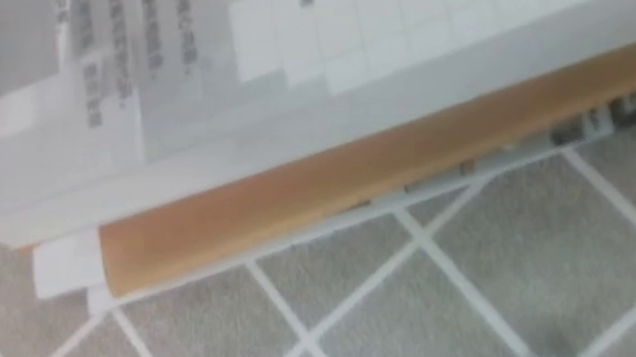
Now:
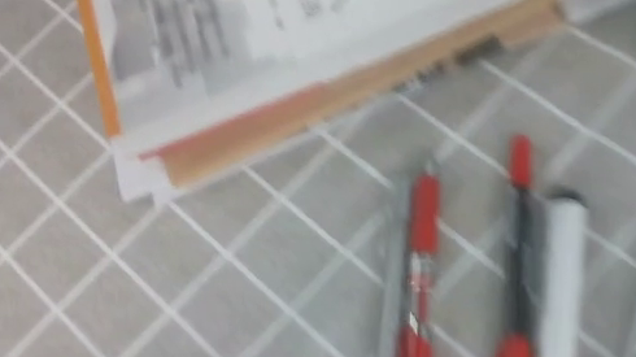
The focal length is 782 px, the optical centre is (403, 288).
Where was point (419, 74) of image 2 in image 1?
[612, 108]
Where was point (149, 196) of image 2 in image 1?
[82, 293]
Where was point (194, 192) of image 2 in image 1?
[157, 297]
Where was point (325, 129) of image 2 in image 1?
[403, 204]
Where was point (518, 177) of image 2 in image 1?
out of view
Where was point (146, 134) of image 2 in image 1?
[35, 221]
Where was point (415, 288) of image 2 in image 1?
out of view
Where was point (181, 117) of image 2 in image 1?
[98, 195]
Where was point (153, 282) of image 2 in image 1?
out of view
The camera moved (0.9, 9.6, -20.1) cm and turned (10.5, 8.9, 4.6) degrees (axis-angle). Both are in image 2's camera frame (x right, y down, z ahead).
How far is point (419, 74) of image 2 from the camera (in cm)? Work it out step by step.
In image 1: (612, 108)
Lens distortion: small
Without the rotation = (612, 108) rotated by (-10.5, -8.9, -4.6) degrees = (474, 247)
Parallax in y = 247 - 74 = 173 px
Pixels from centre = 247 - 288 = -41 px
Depth = (focal length * move down - pixels from centre * move ahead) / parallax = (782 * 9.6 - (-41) * (-20.1)) / 173 = (7507.2 - 824.1) / 173 = 6683.1 / 173 = 38.6 cm
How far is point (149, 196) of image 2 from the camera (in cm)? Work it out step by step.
In image 1: (82, 293)
Lens distortion: small
Without the rotation = (82, 293) rotated by (-10.5, -8.9, -4.6) degrees = (-73, 479)
Parallax in y = 479 - 196 = 283 px
Pixels from centre = 479 - 288 = 191 px
Depth = (focal length * move down - pixels from centre * move ahead) / parallax = (782 * 9.6 - 191 * (-20.1)) / 283 = (7507.2 - (-3839.1)) / 283 = 11346.3 / 283 = 40.1 cm
